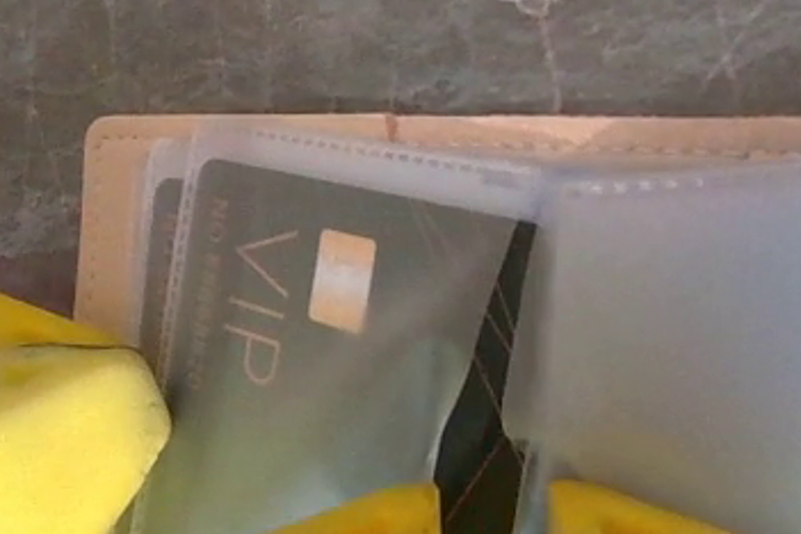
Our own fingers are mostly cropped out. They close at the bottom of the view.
Query: how far sideways is the black VIP credit card at x=338, y=338 from the tool tip
Roughly is fine.
Result: 2 centimetres left
Query: How far away along the pointing direction is the black VIP credit card at x=338, y=338 from the gripper fingertips? Roughly is fine.
Result: 2 centimetres
